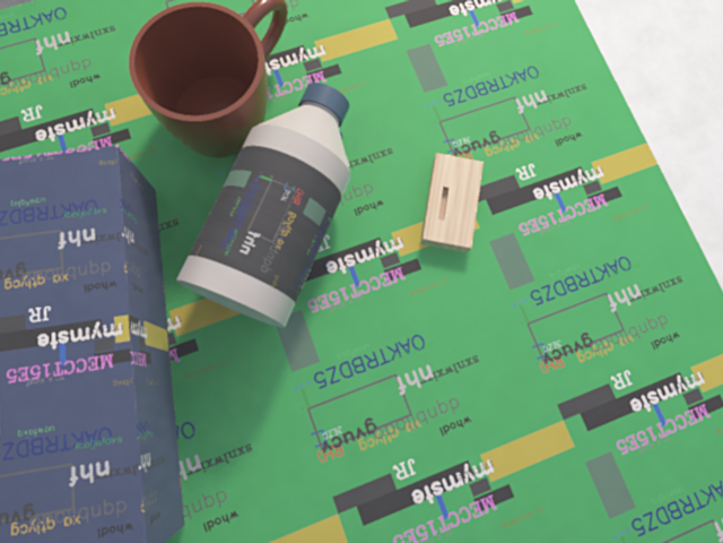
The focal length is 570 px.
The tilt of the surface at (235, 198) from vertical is 60°.
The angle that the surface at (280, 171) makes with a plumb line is 88°.
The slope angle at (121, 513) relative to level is 0°.
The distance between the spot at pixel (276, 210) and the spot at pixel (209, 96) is 13 centimeters.
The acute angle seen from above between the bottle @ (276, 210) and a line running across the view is 68°.
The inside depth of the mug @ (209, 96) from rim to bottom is 6 centimeters.
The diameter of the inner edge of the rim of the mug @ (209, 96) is 7 centimeters.
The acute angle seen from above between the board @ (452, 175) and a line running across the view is 80°.
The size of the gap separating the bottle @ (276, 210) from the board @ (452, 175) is 6 centimeters.
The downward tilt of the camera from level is 77°.
